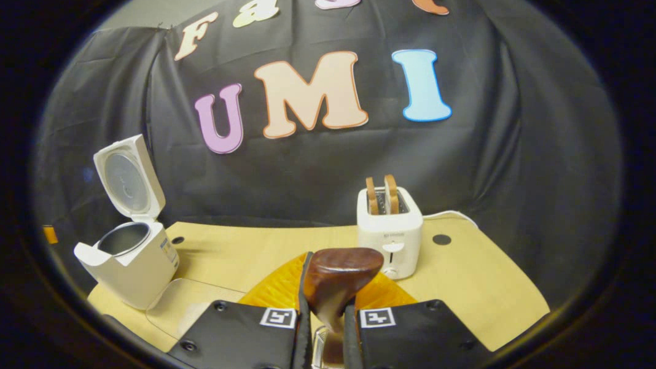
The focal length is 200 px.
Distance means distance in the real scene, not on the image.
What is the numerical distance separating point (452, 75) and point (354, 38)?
0.388 meters

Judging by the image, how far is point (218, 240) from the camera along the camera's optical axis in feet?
1.915

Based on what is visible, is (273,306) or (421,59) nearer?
(273,306)

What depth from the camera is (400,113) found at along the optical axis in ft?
1.898

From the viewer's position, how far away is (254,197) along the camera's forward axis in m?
0.756

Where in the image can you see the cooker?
(132, 263)

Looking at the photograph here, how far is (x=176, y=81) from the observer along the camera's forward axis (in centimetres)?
63.4

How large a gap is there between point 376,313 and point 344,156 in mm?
611

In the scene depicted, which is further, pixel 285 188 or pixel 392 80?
pixel 285 188

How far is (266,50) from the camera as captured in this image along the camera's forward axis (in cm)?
55.8

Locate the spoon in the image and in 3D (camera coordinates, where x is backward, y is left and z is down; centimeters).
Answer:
(341, 275), at (-7.2, -0.6, 4.2)

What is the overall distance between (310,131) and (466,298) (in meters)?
0.695

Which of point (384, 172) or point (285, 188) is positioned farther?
point (285, 188)

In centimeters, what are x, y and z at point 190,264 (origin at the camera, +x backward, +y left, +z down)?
(-43.5, 40.7, 27.7)

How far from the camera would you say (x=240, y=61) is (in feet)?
1.912

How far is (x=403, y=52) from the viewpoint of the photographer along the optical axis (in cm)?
50.5

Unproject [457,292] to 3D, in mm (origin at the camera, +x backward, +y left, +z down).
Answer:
(-282, -265, 258)

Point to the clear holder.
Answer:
(325, 352)

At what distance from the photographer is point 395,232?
1.048 ft

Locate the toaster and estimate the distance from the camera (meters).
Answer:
(390, 232), 0.322 meters

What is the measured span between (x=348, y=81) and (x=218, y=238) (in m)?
0.762
